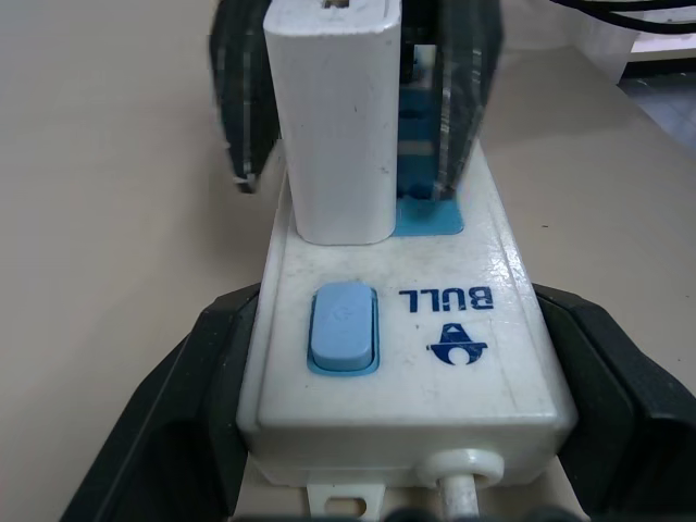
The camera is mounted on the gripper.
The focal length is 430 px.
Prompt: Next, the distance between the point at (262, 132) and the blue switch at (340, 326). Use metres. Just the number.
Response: 0.047

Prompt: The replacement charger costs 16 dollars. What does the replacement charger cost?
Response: 16 dollars

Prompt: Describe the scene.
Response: A white power strip marked BULL, with a blue switch, lies on a pale surface with a white charger plugged into it. Dark gripper parts are visible around it, and black cables show in the top right corner.

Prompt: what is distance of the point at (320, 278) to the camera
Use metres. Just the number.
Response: 0.090

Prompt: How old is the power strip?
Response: Can't tell from the photo

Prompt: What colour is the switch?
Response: Light blue

